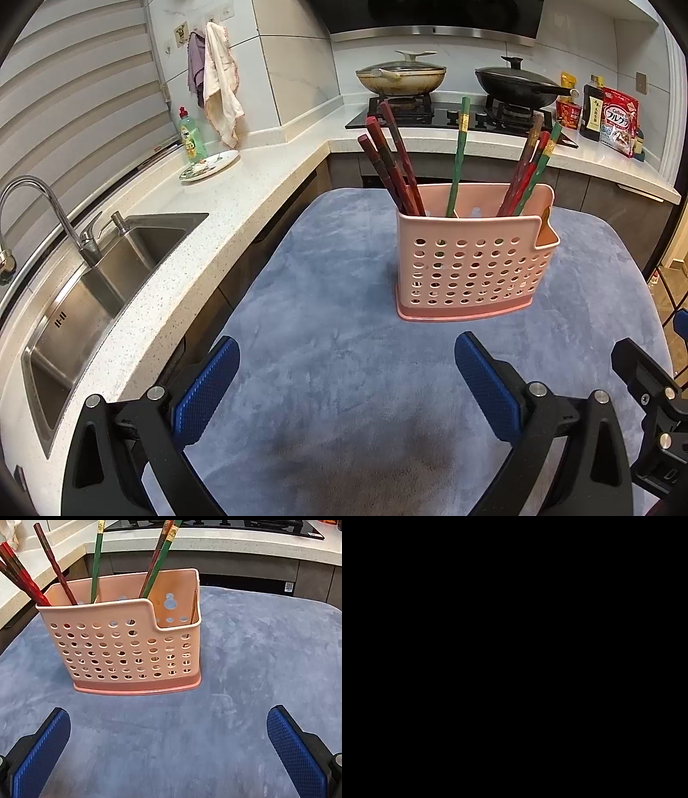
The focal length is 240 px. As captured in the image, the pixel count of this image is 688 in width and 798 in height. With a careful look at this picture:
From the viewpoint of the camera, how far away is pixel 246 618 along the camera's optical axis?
43.2cm

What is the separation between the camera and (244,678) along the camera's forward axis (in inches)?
13.26

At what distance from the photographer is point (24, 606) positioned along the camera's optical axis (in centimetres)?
51.7

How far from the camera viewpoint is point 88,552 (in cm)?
71.7

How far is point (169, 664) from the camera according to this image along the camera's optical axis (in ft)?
0.991

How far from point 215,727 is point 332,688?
189mm

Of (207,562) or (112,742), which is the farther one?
(207,562)

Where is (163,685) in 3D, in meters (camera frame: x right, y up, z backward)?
(-0.010, -0.036, -0.326)

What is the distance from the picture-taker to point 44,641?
430 millimetres

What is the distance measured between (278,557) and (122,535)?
1.619 feet

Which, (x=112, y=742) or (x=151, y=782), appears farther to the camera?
(x=112, y=742)

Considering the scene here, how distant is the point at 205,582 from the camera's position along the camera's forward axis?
72.6 centimetres

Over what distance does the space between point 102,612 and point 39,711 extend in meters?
0.191

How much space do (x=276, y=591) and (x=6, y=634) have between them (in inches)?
29.91

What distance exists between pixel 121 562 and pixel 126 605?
22.75 inches

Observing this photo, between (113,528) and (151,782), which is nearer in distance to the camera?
(151,782)

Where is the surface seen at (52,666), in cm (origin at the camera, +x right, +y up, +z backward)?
(-20.1, -1.6, -37.8)

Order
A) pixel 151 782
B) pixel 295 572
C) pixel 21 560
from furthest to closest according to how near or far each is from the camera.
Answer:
pixel 21 560 → pixel 295 572 → pixel 151 782

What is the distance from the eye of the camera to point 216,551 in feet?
2.110

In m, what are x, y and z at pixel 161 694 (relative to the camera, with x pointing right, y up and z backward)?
(-0.013, -0.048, -0.330)

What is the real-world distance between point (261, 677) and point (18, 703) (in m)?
0.373

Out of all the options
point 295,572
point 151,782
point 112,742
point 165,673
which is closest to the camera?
point 151,782

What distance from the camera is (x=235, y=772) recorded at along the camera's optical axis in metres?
0.244
